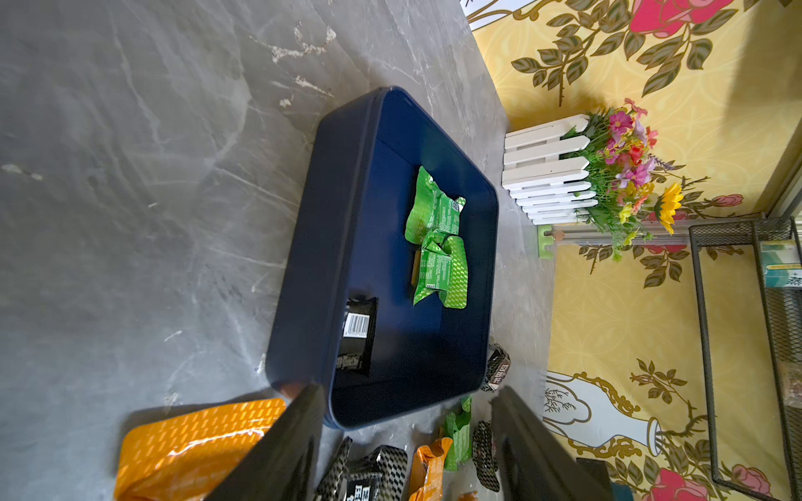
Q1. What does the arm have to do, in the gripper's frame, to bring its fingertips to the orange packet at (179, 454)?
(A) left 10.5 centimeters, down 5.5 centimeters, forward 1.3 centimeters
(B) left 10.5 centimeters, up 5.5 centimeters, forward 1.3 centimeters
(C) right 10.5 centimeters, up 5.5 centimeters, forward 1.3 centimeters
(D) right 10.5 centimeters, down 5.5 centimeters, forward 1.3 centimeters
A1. A

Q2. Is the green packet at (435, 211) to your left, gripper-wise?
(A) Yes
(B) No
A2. B

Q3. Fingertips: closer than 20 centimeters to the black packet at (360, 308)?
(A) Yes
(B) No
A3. A

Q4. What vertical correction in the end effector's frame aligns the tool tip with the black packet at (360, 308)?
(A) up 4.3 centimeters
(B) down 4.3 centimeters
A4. B

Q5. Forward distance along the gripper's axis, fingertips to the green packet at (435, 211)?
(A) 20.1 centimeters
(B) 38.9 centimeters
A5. A

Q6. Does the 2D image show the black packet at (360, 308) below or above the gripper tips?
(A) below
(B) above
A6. B

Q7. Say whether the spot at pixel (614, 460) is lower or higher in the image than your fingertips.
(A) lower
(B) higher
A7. A

